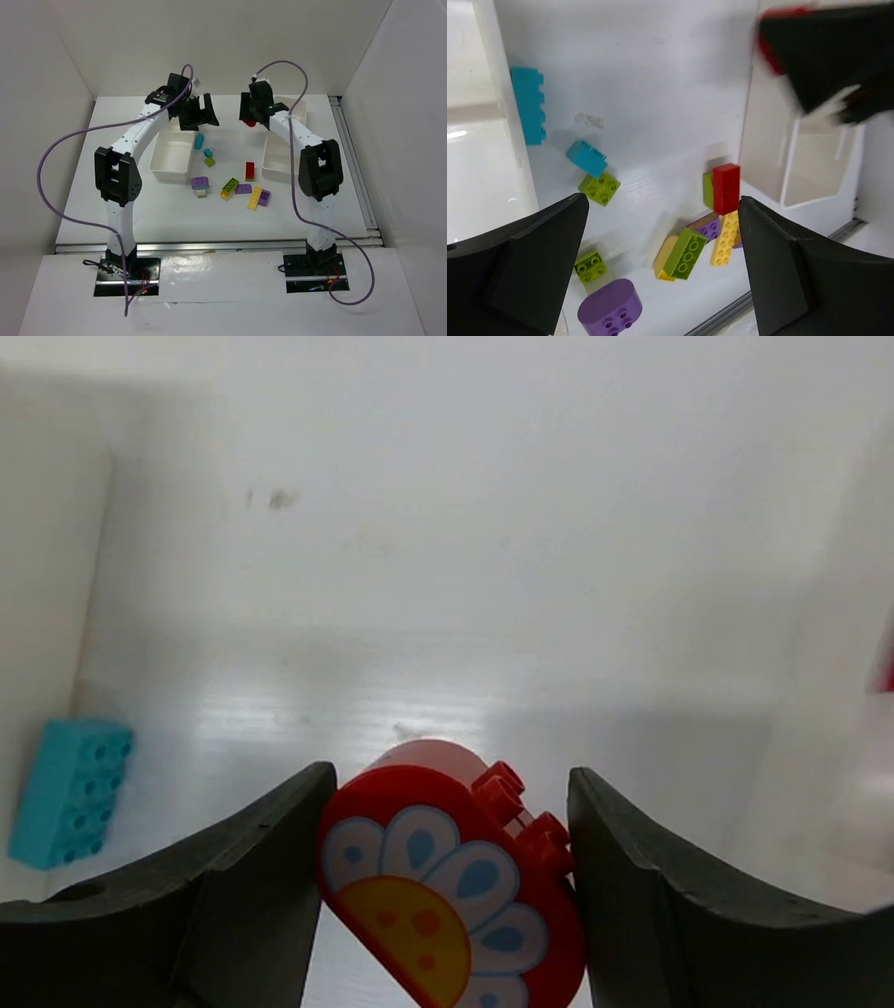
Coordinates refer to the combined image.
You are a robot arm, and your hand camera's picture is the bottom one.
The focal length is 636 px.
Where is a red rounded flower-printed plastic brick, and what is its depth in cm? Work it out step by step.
Location: (454, 906)
Opposite edges: (360, 774), (571, 1001)
Span in the image = √((571 − 360)² + (1001 − 774)²) = 310 px
Real span ≈ 6.0 cm
Distance from the camera = focal length × real span ÷ span in the image = 636 × 6.0 ÷ 310 = 12.3 cm
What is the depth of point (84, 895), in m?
0.073
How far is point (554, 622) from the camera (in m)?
0.266
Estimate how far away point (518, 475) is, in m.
0.268
